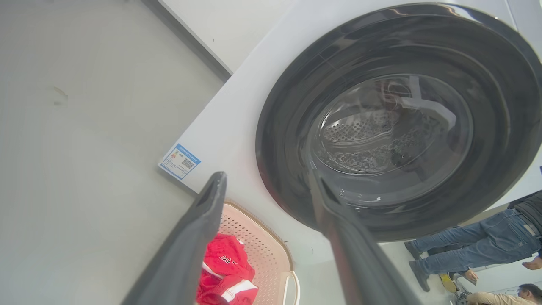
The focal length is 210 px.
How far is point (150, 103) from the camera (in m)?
0.663
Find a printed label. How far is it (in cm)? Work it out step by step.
Location: (179, 163)
Edge pixels: (169, 153), (189, 171)
Size in pixels = sqrt((189 - 169)^2 + (171 - 153)^2) = 27 px
True size: about 6.5 cm
Depth = focal length * true size / size in pixels = 210 * 6.5 / 27 = 50.6 cm
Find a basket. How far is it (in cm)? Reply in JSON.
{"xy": [269, 257], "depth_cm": 56.1}
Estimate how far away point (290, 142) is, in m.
0.401
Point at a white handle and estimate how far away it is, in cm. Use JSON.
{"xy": [292, 275], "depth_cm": 52.2}
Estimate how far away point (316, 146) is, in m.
0.438
